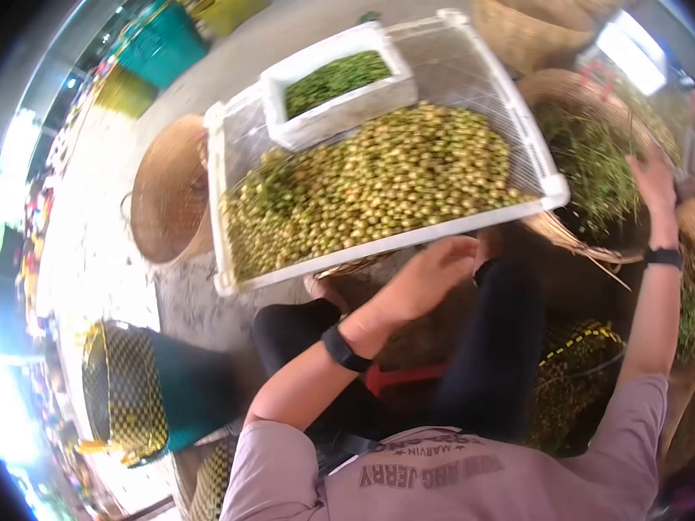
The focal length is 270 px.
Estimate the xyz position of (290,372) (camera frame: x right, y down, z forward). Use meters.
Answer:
(-0.071, 0.135, 0.301)

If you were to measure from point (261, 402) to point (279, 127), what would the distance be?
0.527m

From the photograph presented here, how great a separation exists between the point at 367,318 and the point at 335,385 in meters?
0.101

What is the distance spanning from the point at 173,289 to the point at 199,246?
0.955 m

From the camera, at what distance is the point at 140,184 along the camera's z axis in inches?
38.09

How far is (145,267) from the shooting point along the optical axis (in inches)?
63.45

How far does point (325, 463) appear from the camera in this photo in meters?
0.353

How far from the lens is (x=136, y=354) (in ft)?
2.285

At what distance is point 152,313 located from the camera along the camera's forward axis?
1536 mm

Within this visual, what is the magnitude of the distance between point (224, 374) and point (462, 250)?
4.458 ft

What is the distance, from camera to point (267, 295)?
1.153 m

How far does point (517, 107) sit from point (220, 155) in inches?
31.30

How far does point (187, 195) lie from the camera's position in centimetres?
124.0

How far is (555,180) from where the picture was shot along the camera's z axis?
0.388 metres

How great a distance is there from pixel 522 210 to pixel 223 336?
136.1 centimetres

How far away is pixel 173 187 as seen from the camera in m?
1.133

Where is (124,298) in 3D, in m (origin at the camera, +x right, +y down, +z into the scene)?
(-1.970, 0.299, 1.720)

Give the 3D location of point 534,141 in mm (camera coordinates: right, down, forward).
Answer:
(378, -253, 410)
